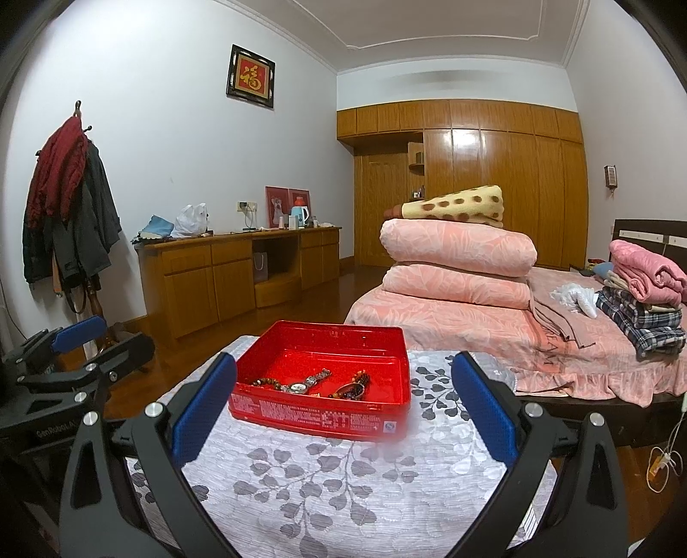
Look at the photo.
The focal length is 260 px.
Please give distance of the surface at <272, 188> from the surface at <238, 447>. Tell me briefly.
Estimated: 2.75 m.

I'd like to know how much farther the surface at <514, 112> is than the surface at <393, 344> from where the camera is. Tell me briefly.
1.86 m behind.

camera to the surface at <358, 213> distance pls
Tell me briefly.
4.22 m from the camera.

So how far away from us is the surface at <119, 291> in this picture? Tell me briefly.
It's roughly 1.36 m from the lens.

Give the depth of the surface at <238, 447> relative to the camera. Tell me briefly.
Roughly 0.26 m from the viewpoint.

